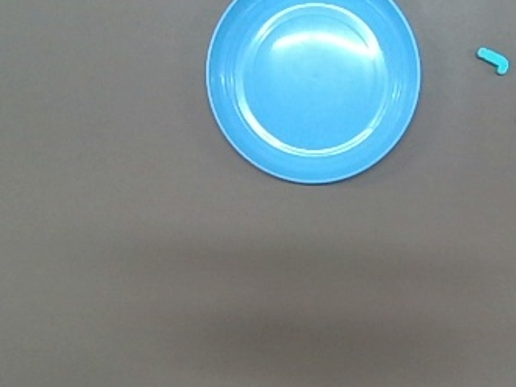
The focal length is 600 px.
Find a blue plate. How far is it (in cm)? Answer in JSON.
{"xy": [313, 54], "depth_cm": 56.6}
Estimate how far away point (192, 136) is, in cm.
58.7
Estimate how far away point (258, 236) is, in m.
0.603
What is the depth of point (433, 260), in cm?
60.5
